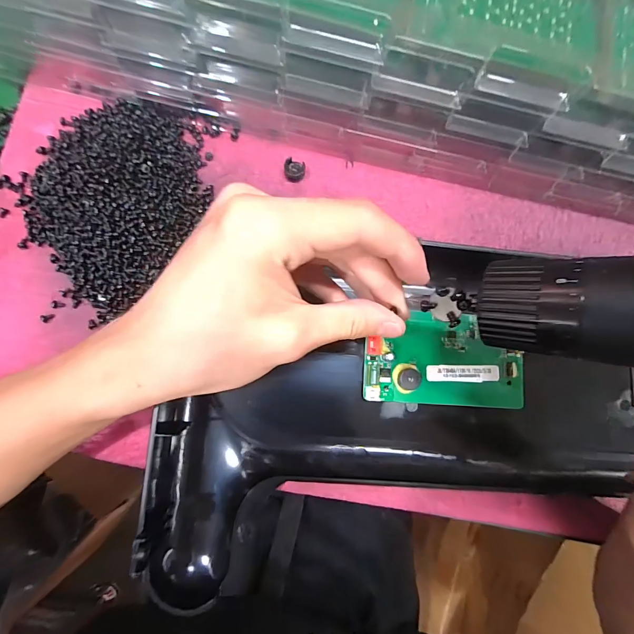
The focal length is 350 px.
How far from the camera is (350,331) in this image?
0.158m

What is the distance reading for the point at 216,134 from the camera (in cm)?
24.5

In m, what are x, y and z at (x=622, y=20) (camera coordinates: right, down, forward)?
(0.174, -0.169, 0.201)

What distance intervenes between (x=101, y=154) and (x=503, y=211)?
0.272 metres

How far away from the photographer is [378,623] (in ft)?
1.094

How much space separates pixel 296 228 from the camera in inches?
4.73

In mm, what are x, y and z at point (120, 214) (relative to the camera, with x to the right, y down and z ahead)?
(-118, -62, 212)

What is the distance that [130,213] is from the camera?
0.704 feet

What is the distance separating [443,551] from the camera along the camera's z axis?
758 mm

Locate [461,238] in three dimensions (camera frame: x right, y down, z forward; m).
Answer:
(0.103, -0.056, 0.252)

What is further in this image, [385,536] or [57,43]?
[385,536]

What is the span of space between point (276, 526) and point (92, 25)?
0.428 meters

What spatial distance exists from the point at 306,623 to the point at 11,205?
0.396 meters

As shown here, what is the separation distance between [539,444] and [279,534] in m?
0.267

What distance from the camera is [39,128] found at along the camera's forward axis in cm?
22.8

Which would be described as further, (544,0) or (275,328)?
(544,0)

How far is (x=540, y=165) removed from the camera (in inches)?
9.30

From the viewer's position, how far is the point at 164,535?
0.199 meters

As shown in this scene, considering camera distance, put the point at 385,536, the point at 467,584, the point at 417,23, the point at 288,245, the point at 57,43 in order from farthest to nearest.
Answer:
1. the point at 467,584
2. the point at 385,536
3. the point at 57,43
4. the point at 417,23
5. the point at 288,245

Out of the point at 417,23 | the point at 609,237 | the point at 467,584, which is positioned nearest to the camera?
the point at 417,23

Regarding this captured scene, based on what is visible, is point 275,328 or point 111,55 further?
point 111,55

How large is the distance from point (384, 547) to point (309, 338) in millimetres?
369

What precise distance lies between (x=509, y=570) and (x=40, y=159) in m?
0.870
